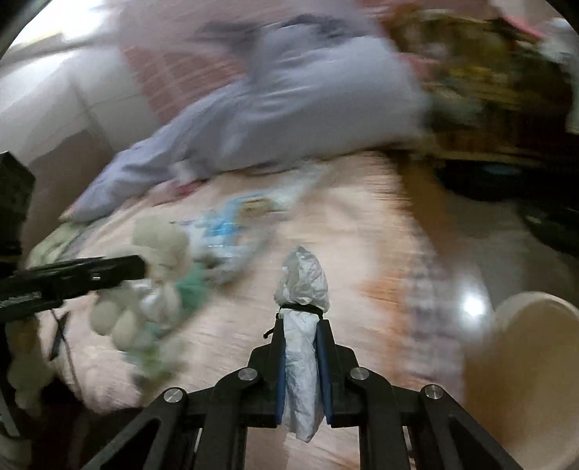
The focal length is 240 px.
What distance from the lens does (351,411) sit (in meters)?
0.058

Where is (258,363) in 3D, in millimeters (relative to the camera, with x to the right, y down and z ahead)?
(-12, 49, 82)

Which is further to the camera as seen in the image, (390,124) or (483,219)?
(483,219)

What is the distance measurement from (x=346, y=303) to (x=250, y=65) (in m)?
0.545

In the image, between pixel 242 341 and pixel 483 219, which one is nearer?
pixel 242 341

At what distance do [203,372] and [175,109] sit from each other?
1.705 meters

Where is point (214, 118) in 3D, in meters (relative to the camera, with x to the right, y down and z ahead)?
(-0.160, -0.255, 0.463)

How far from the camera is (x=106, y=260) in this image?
10.7 cm

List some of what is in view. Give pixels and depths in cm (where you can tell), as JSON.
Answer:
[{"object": "cream round bin", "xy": [538, 383]}, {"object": "pink bedspread", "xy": [372, 231], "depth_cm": 27.2}, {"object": "white tied bag", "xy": [303, 325], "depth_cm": 11.0}]

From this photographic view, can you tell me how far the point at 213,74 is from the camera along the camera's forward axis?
1267mm

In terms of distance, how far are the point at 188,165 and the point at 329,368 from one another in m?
0.629

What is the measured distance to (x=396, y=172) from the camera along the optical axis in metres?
0.370

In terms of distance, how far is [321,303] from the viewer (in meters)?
0.127

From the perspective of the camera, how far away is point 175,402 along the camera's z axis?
2.23 inches

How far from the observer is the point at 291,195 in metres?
0.362

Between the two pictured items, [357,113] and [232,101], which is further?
[232,101]

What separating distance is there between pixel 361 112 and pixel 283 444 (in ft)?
1.336

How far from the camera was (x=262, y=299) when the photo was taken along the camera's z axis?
260 mm
